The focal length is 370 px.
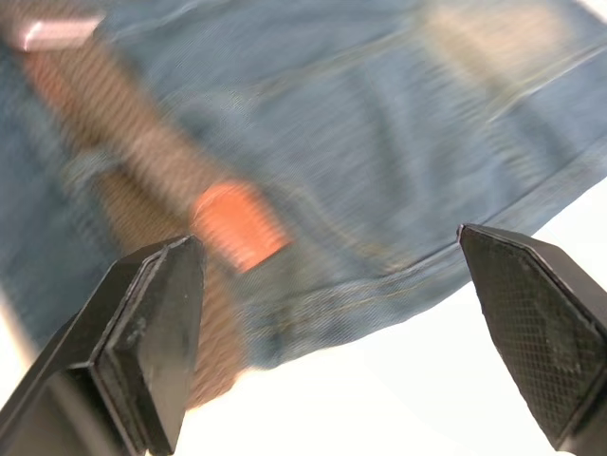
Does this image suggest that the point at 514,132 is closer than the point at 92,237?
No

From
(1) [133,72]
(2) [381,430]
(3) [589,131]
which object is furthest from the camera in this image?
(3) [589,131]

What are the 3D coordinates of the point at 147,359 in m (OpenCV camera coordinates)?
(-0.026, 0.022, 0.062)

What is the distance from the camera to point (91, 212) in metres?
0.165

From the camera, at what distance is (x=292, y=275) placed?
16.9cm

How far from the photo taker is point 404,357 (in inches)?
6.69

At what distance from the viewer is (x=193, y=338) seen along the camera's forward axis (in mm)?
85

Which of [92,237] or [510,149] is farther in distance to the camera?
[510,149]

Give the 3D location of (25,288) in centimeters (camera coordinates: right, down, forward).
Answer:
(-11.5, 2.6, 15.3)

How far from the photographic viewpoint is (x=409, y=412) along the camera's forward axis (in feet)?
0.516

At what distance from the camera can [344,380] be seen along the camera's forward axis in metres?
0.160

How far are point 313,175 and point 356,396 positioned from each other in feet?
0.371

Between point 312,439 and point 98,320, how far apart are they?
4.52 inches

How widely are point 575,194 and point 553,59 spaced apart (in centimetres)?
14.5

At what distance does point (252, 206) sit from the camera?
182 millimetres

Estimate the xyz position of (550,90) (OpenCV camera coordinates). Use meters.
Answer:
(0.189, -0.104, 0.284)

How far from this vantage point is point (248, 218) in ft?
0.580

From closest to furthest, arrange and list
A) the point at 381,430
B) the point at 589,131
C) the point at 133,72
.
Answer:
1. the point at 381,430
2. the point at 133,72
3. the point at 589,131

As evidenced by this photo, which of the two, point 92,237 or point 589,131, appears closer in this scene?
point 92,237

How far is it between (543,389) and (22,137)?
225mm

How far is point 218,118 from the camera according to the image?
0.213 m

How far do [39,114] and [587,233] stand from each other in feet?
1.027

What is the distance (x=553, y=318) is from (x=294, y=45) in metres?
0.240
